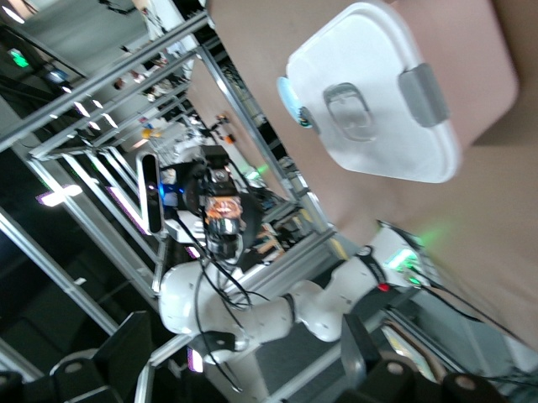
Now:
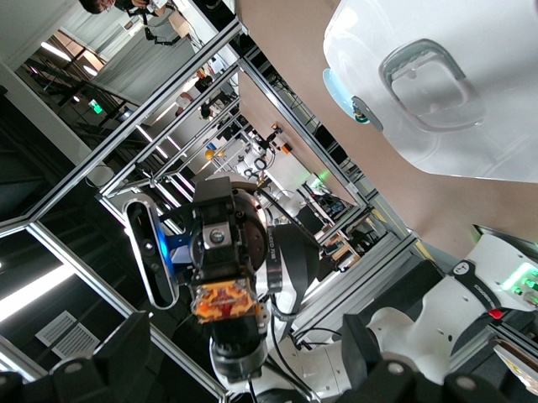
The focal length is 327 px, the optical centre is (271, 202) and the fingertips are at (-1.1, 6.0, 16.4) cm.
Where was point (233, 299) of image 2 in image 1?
[228, 208]
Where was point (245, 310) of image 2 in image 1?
[234, 215]
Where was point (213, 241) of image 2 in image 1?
[218, 178]
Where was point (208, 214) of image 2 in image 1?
[214, 163]
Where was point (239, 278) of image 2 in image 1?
[235, 196]
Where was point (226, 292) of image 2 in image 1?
[225, 204]
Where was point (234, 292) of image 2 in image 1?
[230, 204]
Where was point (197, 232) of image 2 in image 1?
[200, 175]
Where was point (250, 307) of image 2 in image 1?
[237, 214]
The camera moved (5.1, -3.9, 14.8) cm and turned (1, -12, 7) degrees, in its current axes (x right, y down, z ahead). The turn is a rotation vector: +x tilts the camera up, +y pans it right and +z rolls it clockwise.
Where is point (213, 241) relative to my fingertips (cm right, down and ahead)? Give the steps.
In image 1: (218, 178)
Lens distortion: small
Corrected for the turn = (218, 178) rotated by (-1, 12, -7) degrees = (285, 186)
Shift in x = 285 − 213 = 72 px
Pixels from centre = 285 − 271 = 14 px
Depth = (focal length × move right − pixels from centre × move ahead) ÷ shift = (327 × 5.1 − 14 × 14.8) ÷ 72 = (1667.7 − 207.2) ÷ 72 = 1460.5 ÷ 72 = 20.3 cm
Right of the camera = (x − centre x) × depth ÷ focal length = (213 − 271) × 20.3 ÷ 327 = -3.6 cm
Down from the camera = (y − centre y) × depth ÷ focal length = (241 − 202) × 20.3 ÷ 327 = 2.4 cm
From the fingertips = (right, down, depth) − fingertips = (-3.6, 2.4, 20.3) − (-1.1, 6.0, 16.4) = (-2.5, -3.6, 3.9) cm
Would closing now pinch that exact spot? no
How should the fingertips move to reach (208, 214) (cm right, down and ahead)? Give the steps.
In image 1: (214, 163)
Lens distortion: small
Corrected for the turn = (214, 163) rotated by (-1, 12, -7) degrees = (279, 172)
Shift in x = 279 − 208 = 71 px
Pixels from centre = 279 − 271 = 8 px
Depth = (focal length × move right − pixels from centre × move ahead) ÷ shift = (327 × 5.1 − 8 × 14.8) ÷ 71 = (1667.7 − 118.4) ÷ 71 = 1549.3 ÷ 71 = 21.8 cm
Right of the camera = (x − centre x) × depth ÷ focal length = (208 − 271) × 21.8 ÷ 327 = -4.2 cm
Down from the camera = (y − centre y) × depth ÷ focal length = (214 − 202) × 21.8 ÷ 327 = 0.8 cm
From the fingertips = (right, down, depth) − fingertips = (-4.2, 0.8, 21.8) − (-1.1, 6.0, 16.4) = (-3.1, -5.2, 5.4) cm
Would closing now pinch that exact spot? no
